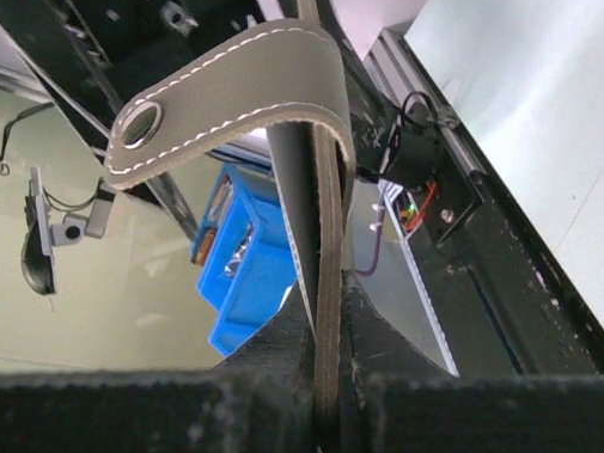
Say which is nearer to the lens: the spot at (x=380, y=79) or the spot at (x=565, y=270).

the spot at (x=565, y=270)

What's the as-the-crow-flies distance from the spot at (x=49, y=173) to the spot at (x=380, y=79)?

about 581 mm

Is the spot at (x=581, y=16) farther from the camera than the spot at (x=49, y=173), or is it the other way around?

the spot at (x=49, y=173)

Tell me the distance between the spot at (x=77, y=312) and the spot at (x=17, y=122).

about 760 mm

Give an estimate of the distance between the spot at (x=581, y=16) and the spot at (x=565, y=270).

about 237 mm

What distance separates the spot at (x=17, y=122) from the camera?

about 832 mm

